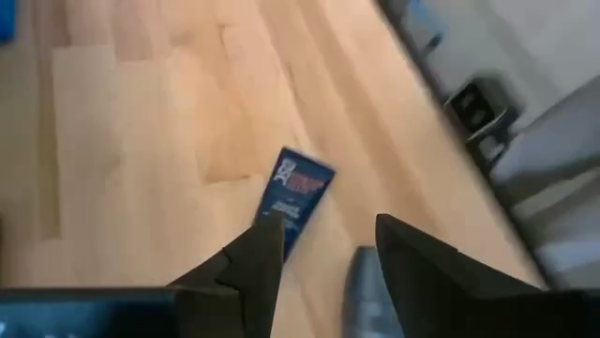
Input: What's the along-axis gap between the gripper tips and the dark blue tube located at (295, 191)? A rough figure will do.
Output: around 11 cm
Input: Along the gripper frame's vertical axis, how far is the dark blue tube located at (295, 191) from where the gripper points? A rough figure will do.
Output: 4 cm down
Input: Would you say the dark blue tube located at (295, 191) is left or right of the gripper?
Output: left
